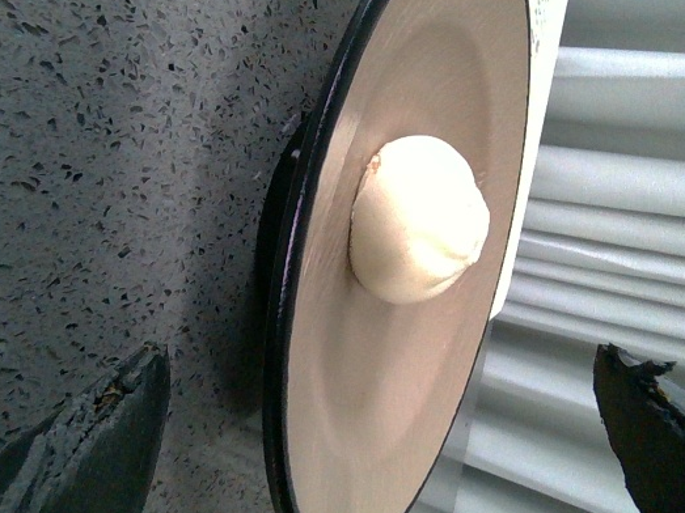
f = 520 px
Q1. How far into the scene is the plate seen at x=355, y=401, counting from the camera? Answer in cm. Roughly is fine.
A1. 21cm

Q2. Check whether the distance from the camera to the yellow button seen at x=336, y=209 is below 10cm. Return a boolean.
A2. can't see any yellow button

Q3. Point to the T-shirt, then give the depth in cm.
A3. not in frame

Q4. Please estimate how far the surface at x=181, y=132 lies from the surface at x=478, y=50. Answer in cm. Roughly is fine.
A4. 13cm

